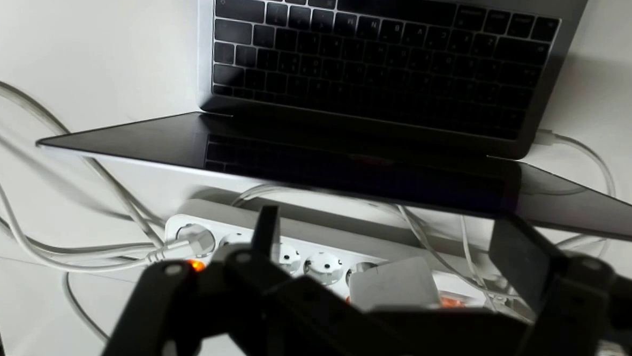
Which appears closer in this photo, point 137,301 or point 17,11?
point 137,301

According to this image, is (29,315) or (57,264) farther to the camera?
(29,315)

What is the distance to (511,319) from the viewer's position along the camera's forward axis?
95 mm

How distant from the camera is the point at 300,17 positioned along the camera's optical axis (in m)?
0.322

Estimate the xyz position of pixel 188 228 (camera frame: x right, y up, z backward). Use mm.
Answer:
(-122, -48, -375)

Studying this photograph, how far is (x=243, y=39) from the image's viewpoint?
33.3 centimetres

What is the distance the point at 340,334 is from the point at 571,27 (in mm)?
339

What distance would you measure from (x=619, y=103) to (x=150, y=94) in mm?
413

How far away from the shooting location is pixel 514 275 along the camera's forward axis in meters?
0.142

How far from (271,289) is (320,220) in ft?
1.028

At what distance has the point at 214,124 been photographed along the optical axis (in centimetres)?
30.3

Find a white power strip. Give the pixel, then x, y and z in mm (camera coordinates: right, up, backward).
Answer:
[311,231], at (-4, -53, -392)

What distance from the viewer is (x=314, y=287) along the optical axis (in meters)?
0.095

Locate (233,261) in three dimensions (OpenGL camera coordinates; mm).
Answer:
(-24, -24, -112)

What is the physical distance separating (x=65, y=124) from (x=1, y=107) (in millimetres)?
62

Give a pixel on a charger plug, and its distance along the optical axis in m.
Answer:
(392, 283), 0.338 m

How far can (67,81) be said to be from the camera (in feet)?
1.203

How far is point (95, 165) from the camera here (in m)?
0.400

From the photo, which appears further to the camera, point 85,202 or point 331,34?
point 85,202
